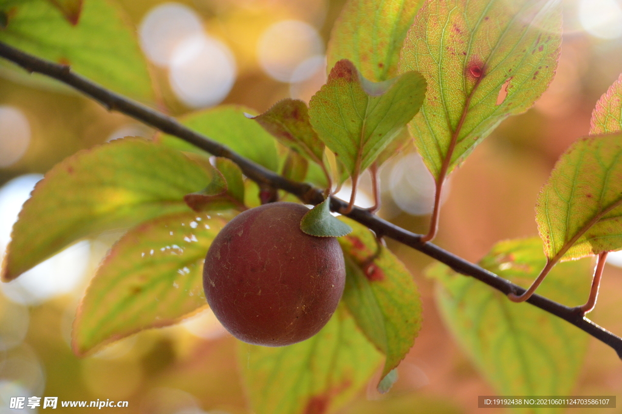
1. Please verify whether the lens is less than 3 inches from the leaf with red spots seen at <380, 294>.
No
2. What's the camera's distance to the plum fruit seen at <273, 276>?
The z-distance from the camera to the plum fruit seen at <273, 276> is 5.1 inches.
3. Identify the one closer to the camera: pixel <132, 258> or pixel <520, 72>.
For pixel <132, 258> versus pixel <520, 72>, closer to the camera is pixel <520, 72>.
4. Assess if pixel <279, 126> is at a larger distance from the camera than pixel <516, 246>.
No
